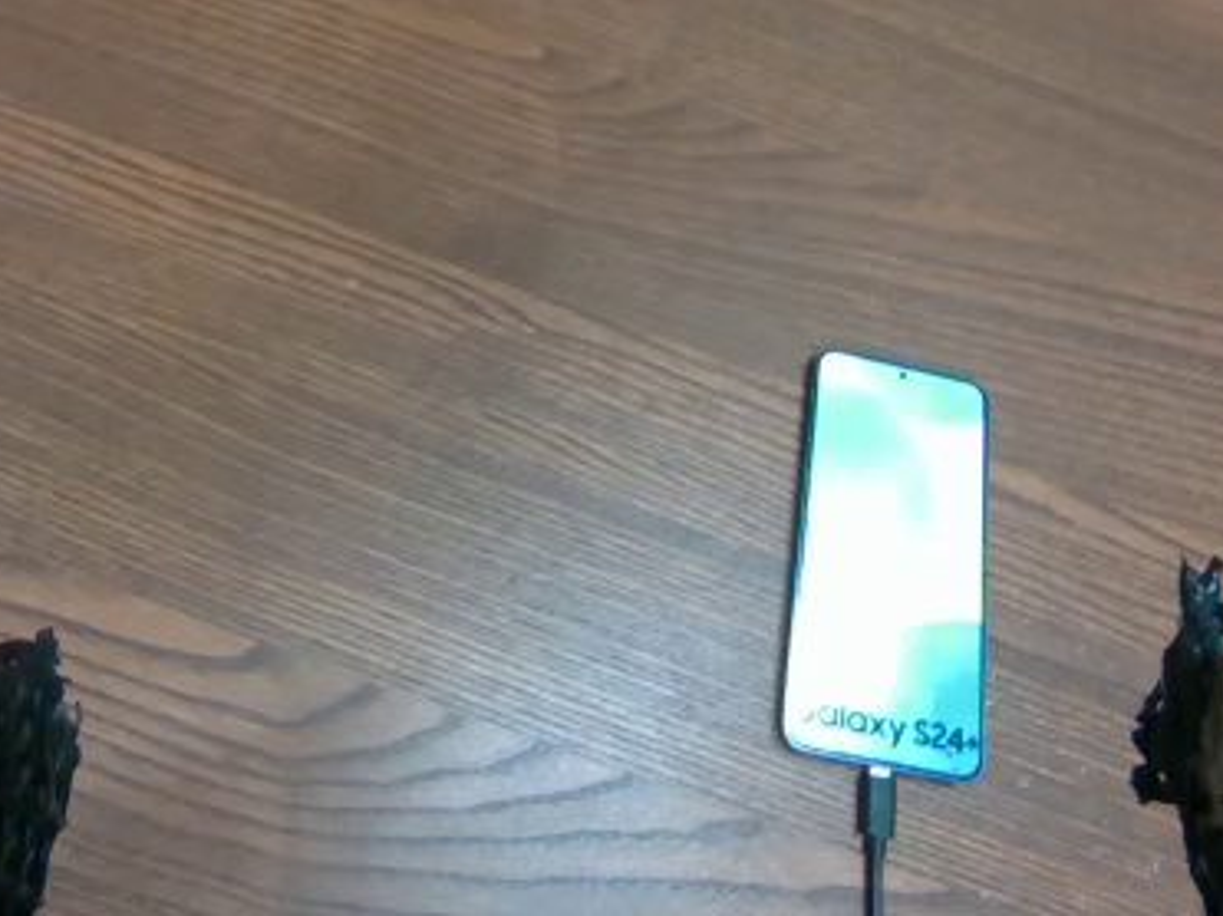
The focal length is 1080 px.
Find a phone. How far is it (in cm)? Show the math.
Position in the image: (885, 703)
Edge pixels: (882, 767), (896, 368)
Size in pixels = √((896 − 882)² + (767 − 368)²) = 399 px
Physical size ≈ 15.5 cm
Depth = focal length × physical size / size in pixels = 1080 × 15.5 / 399 = 42.0 cm
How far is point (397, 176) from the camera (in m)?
0.45
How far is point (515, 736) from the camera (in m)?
0.37
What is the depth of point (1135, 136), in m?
0.54
